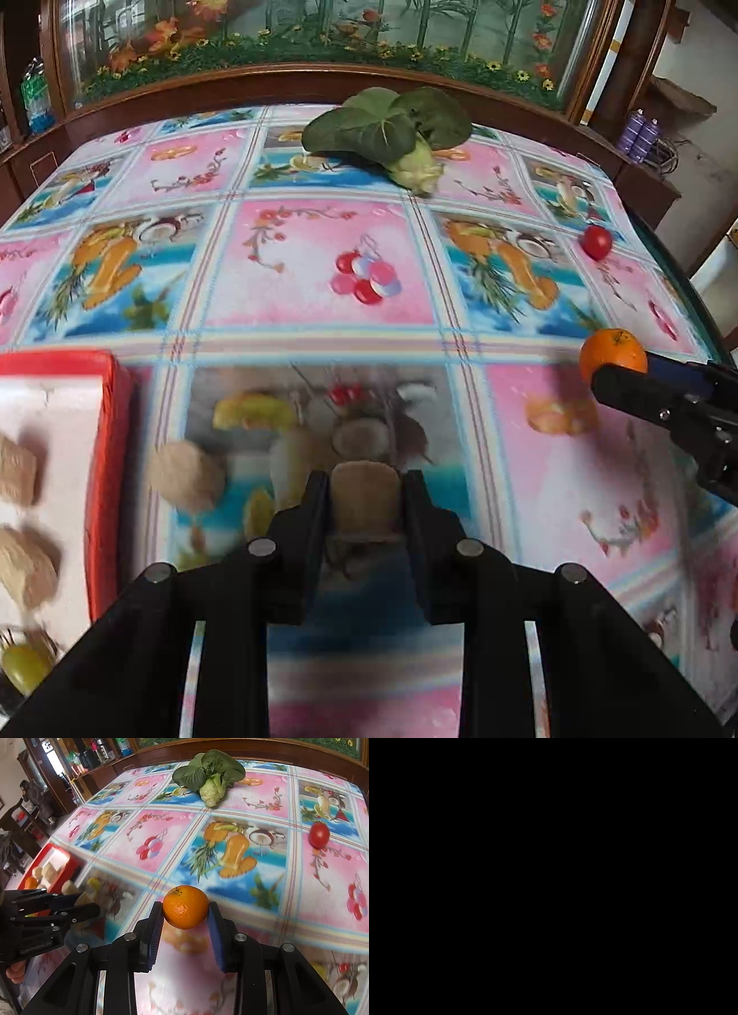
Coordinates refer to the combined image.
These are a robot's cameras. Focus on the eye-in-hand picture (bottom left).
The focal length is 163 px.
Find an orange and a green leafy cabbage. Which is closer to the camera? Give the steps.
Orange: at (185, 911), depth ≈ 10.6 cm
Green leafy cabbage: at (208, 777), depth ≈ 23.2 cm
Depths: 10.6 < 23.2
Closer: orange
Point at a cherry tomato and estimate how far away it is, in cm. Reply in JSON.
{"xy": [319, 835], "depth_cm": 14.2}
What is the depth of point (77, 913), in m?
0.139
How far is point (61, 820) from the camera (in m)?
2.752
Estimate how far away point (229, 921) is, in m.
0.094
